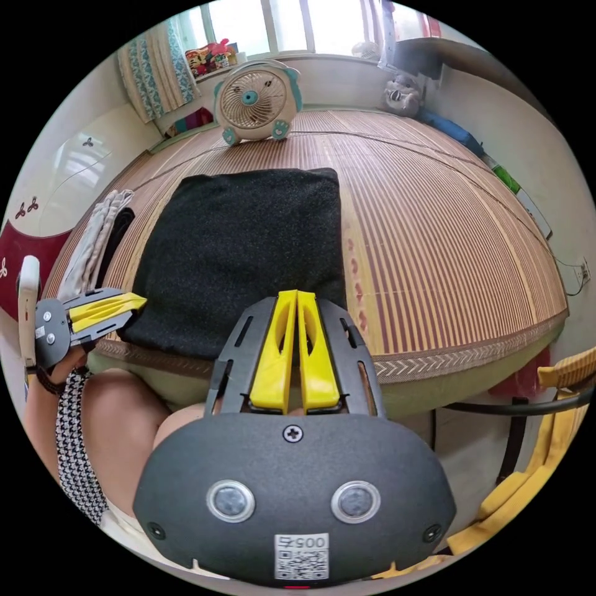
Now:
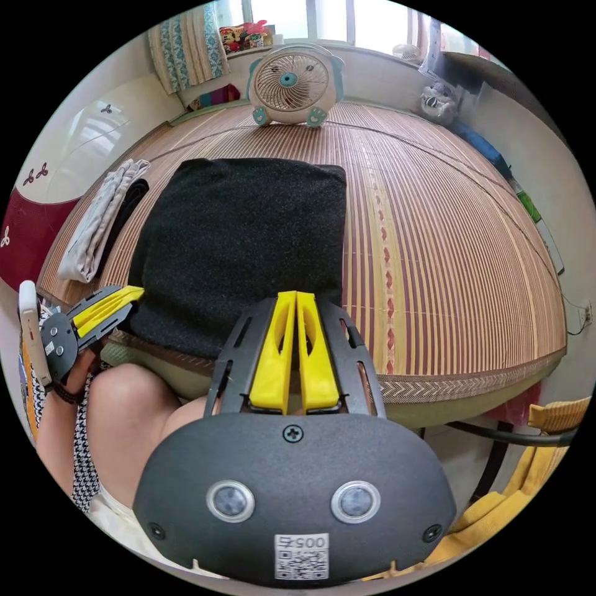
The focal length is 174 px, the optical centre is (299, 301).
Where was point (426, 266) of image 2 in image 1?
[392, 248]
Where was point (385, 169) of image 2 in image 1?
[347, 167]
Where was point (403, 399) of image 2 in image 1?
[385, 382]
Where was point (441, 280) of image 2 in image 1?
[410, 259]
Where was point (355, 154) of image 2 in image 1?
[317, 158]
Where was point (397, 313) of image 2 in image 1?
[366, 296]
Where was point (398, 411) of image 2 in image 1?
[384, 395]
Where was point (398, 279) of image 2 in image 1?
[364, 264]
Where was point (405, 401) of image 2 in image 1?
[388, 383]
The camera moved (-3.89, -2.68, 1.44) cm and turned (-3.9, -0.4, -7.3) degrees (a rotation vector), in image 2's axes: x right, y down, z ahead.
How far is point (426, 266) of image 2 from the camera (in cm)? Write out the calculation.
Match in image 1: (392, 248)
Lens distortion: too large to triangulate
Depth ≈ 23.7 cm
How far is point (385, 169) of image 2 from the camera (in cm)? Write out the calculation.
Match in image 1: (347, 167)
Lens distortion: too large to triangulate
Depth ≈ 32.3 cm
